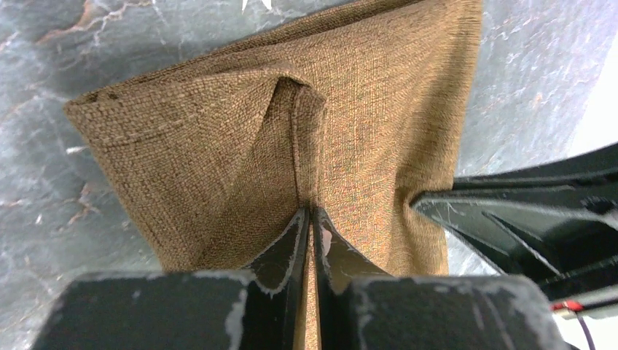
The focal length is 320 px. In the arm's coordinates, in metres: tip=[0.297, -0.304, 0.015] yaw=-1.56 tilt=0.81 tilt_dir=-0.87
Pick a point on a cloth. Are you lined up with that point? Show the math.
Cloth: at (310, 117)
Spot straight below the gripper: (299, 209)
Error right in the picture ≈ -0.007 m, after correcting for the viewing angle (in raw pixels, the point is right of the landing spot)
Error up in the picture ≈ 0.049 m
Picture right, in the arm's axes = (cos(yaw), sin(yaw)) = (cos(-1.56), sin(-1.56)) = (0.011, -1.000)
Picture up, in the arm's axes = (-sin(yaw), cos(yaw)) = (1.000, 0.011)
Move = error right × picture right + error up × picture up = -0.007 × (0.011, -1.000) + 0.049 × (1.000, 0.011) = (0.049, 0.008) m
Goal = tip + move = (0.297, -0.304) + (0.049, 0.008) = (0.346, -0.296) m
Distance to move = √(0.049² + 0.008²) = 0.050 m
Lined up (within 0.02 m)? 0.050 ≥ 0.02, so no
